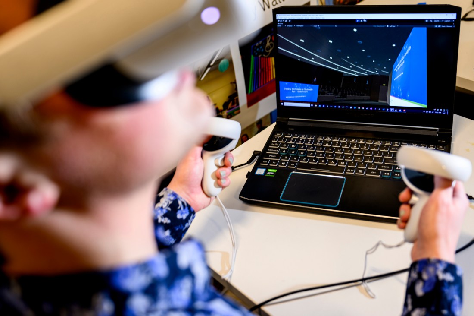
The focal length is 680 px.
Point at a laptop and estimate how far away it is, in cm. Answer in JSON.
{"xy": [354, 106], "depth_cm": 121.8}
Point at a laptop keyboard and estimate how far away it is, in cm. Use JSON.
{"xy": [336, 154], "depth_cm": 117.2}
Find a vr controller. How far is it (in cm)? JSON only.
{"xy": [424, 178], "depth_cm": 94.8}
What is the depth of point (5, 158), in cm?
66.4
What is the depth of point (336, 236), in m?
1.049
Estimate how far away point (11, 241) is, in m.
0.717
